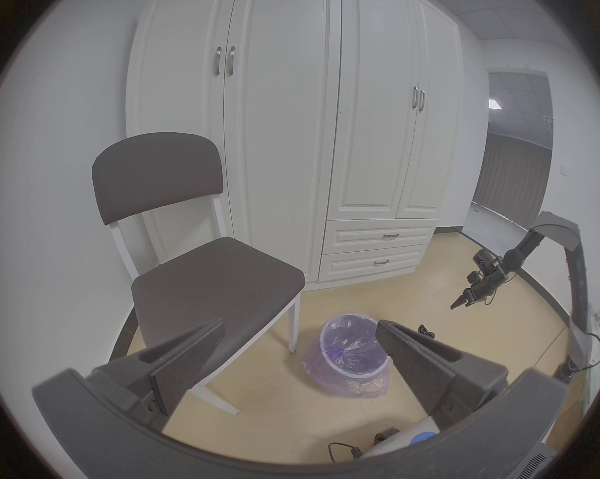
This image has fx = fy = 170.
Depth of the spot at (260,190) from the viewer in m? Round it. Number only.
0.62
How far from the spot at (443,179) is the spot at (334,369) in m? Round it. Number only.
1.09
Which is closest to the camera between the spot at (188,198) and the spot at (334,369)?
spot at (334,369)
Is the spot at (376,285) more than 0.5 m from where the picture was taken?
yes
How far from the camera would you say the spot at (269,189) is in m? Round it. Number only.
0.62
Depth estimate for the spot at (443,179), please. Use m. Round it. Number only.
0.76
